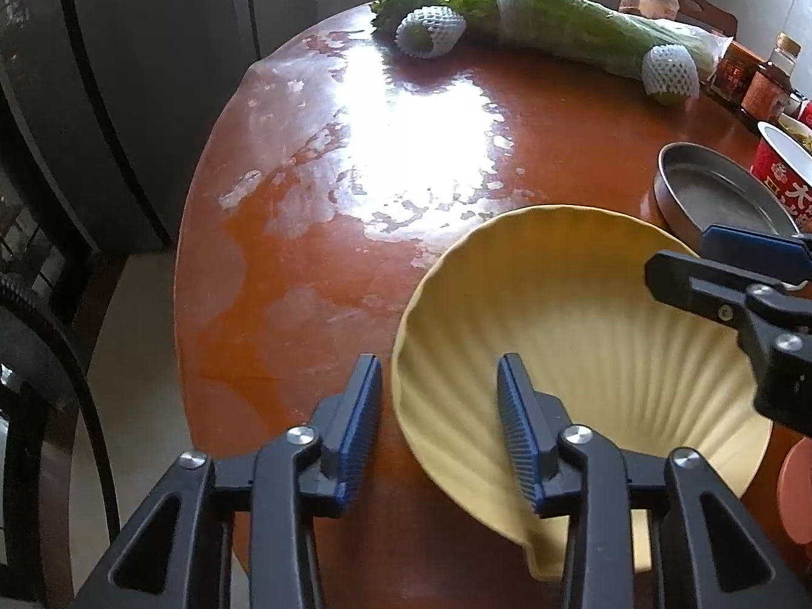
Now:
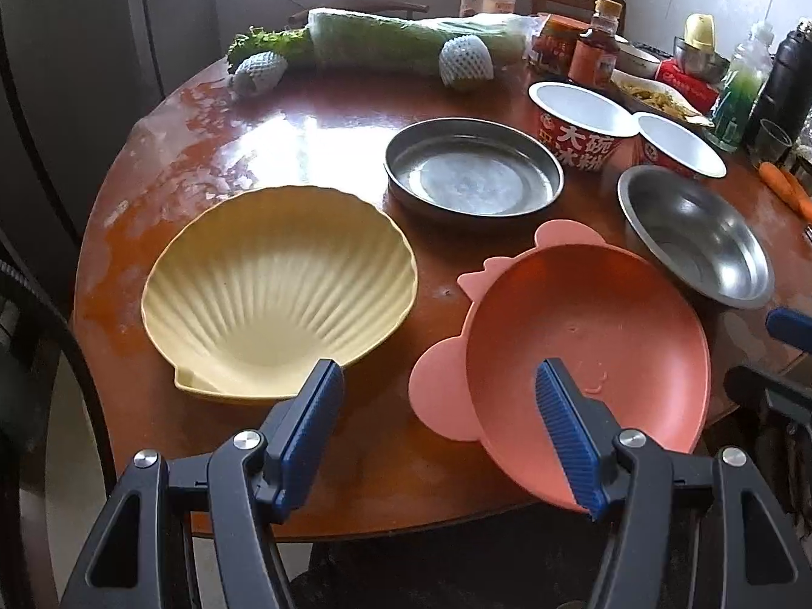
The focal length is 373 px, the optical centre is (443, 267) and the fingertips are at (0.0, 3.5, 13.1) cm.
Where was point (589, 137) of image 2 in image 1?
out of view
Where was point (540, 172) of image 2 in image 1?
[773, 228]
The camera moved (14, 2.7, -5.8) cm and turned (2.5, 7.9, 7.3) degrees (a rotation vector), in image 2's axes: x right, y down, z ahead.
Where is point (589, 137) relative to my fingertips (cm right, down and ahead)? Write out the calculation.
In image 1: out of view, so can't triangulate
Estimated depth ≈ 28.0 cm
Right of the camera ≈ 12.2 cm
Down from the camera ≈ -10.8 cm
Offset = (right, down, depth) − fingertips = (12.2, -10.8, 28.0) − (0.0, 3.5, 13.1) = (12.2, -14.3, 14.9) cm
Would closing now pinch that exact spot? no
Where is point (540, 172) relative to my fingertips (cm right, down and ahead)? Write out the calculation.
In image 1: (773, 228)
Lens distortion: too large to triangulate
Estimated depth ≈ 29.7 cm
Right of the camera ≈ 8.2 cm
Down from the camera ≈ -7.9 cm
Offset = (right, down, depth) − fingertips = (8.2, -7.9, 29.7) − (0.0, 3.5, 13.1) = (8.2, -11.4, 16.6) cm
Would closing now pinch that exact spot? no
